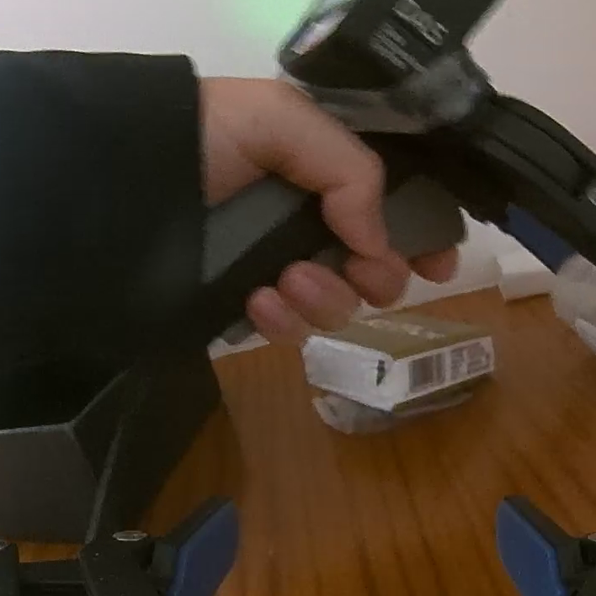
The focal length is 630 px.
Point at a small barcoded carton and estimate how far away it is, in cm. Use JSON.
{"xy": [397, 368], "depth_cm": 25.6}
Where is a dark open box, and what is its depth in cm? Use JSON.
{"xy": [18, 477], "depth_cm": 24.3}
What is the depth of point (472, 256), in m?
0.42
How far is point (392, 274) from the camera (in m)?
0.20
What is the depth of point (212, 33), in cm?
34.4
